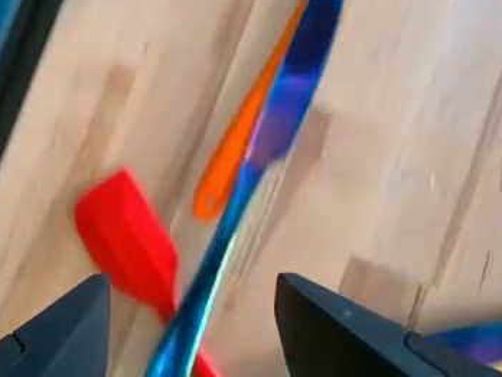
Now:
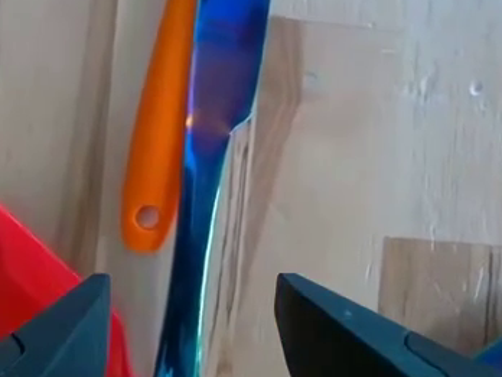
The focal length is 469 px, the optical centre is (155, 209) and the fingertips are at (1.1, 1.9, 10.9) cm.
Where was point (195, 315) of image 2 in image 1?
[216, 271]
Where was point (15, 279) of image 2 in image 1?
[127, 219]
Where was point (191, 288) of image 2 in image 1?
[218, 254]
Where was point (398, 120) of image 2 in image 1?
[378, 188]
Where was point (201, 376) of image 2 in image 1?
[212, 306]
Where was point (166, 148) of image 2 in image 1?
[230, 165]
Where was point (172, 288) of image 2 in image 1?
[207, 250]
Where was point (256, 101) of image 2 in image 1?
[290, 153]
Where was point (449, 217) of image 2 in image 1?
[397, 256]
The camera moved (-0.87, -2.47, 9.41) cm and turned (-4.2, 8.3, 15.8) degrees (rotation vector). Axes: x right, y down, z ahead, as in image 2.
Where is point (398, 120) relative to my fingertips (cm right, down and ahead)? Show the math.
In image 1: (378, 188)
Lens distortion: small
With the camera's turn undone = (378, 188) rotated by (4.2, -8.3, -15.8) degrees = (284, 107)
Disparity in x = 284 − 398 = -114 px
Pixels from centre = 284 − 155 = 129 px
Depth = (focal length × move right − pixels from centre × move ahead) / disparity = (469 × (-0.87) − 129 × 9.41) / (-114) = (-408.03 − 1213.89) / (-114) = -1621.92 / (-114) = 14.2 cm
Right of the camera = (x − centre x) × depth / focal length = (398 − 155) × 14.2 / 469 = 7.4 cm
Down from the camera = (y − centre y) × depth / focal length = (120 − 209) × 14.2 / 469 = -2.7 cm
Offset = (right, down, depth) − fingertips = (7.4, -2.7, 14.2) − (1.1, 1.9, 10.9) = (6.3, -4.6, 3.3) cm
Is that point where the fingertips would close? no
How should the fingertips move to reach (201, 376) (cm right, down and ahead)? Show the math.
In image 1: (212, 306)
Lens distortion: small
With the camera's turn undone = (212, 306) rotated by (4.2, -8.3, -15.8) degrees = (163, 261)
Disparity in y = 261 − 376 = -115 px
Pixels from centre = 261 − 209 = 52 px
Depth = (focal length × move down − pixels from centre × move ahead) / disparity = (469 × (-2.47) − 52 × 9.41) / (-115) = (-1158.43 − 489.32) / (-115) = -1647.75 / (-115) = 14.3 cm
Right of the camera = (x − centre x) × depth / focal length = (201 − 155) × 14.3 / 469 = 1.4 cm
Down from the camera = (y − centre y) × depth / focal length = (376 − 209) × 14.3 / 469 = 5.1 cm
Offset = (right, down, depth) − fingertips = (1.4, 5.1, 14.3) − (1.1, 1.9, 10.9) = (0.3, 3.2, 3.4) cm
Is that point where the fingertips would close? no
